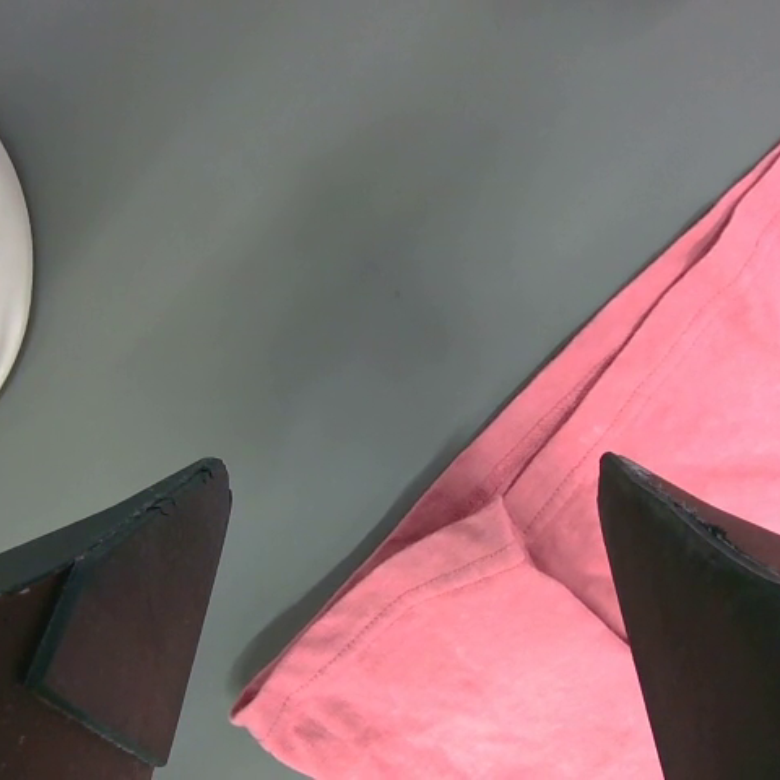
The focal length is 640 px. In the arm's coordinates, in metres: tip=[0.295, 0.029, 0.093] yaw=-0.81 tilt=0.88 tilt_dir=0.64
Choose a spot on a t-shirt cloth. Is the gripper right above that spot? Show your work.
T-shirt cloth: pixel (749, 369)
Where the gripper would land: (380, 444)
Error right in the picture ≈ 0.139 m
Error up in the picture ≈ 0.027 m
Picture right, in the arm's axes = (cos(yaw), sin(yaw)) = (cos(-0.81), sin(-0.81)) = (0.689, -0.724)
Picture up, in the arm's axes = (-sin(yaw), cos(yaw)) = (0.724, 0.689)
Move = error right × picture right + error up × picture up = 0.139 × (0.689, -0.724) + 0.027 × (0.724, 0.689) = (0.115, -0.082) m
Target = tip + move = (0.295, 0.029) + (0.115, -0.082) = (0.410, -0.053) m
Length of the move = √(0.115² + (-0.082)²) = 0.141 m
Lined up (within 0.02 m)? 0.141 ≥ 0.02, so no
